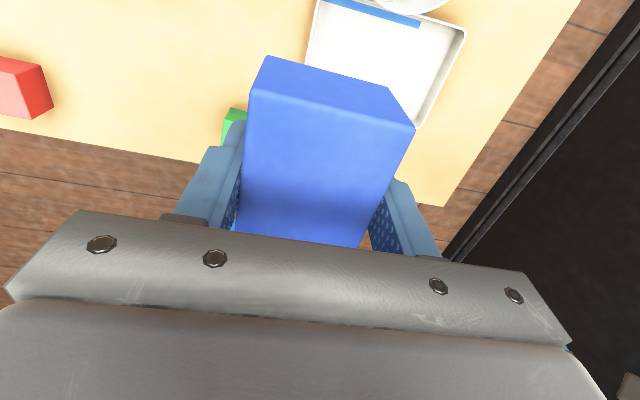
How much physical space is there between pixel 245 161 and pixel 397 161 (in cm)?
5.5

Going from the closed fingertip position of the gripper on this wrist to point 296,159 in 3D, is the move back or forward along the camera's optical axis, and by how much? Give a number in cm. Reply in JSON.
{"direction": "back", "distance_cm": 4.8}

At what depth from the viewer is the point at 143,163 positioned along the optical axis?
137.7 cm

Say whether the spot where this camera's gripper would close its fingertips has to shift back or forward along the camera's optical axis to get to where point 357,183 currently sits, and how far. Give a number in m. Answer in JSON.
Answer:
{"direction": "back", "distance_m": 0.040}

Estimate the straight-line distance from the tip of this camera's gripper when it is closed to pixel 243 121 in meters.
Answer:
0.036

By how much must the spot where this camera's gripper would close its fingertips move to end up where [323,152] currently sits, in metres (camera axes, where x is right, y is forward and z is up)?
(0.007, -0.049, -0.009)

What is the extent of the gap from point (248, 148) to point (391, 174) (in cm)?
5.3

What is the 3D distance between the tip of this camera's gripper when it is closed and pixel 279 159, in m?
0.050

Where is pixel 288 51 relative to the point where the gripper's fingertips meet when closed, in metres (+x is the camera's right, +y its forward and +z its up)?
(-0.035, 0.221, 0.166)

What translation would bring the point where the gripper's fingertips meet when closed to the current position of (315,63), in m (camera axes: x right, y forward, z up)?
(0.000, 0.228, 0.154)

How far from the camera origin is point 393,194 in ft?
0.385

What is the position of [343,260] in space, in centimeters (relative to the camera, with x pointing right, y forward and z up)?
(0.5, 6.6, -1.4)

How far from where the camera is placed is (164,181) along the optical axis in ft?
4.745

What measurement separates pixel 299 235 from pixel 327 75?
6.8 centimetres

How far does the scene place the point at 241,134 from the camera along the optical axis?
0.126 metres

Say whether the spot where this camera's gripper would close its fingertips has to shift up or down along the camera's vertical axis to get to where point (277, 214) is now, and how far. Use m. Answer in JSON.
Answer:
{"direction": "down", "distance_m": 0.031}

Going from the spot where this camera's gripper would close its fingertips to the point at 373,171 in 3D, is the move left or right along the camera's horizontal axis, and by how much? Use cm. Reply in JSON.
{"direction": "right", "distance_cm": 2.6}

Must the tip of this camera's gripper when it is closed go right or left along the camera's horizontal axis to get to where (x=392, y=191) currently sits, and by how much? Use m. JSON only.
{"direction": "right", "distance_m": 0.036}

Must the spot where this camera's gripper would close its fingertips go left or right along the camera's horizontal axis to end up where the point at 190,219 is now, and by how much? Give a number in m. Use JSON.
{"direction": "left", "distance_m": 0.029}

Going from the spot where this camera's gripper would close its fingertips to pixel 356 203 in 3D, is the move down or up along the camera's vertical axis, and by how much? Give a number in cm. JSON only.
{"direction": "down", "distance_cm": 2.7}
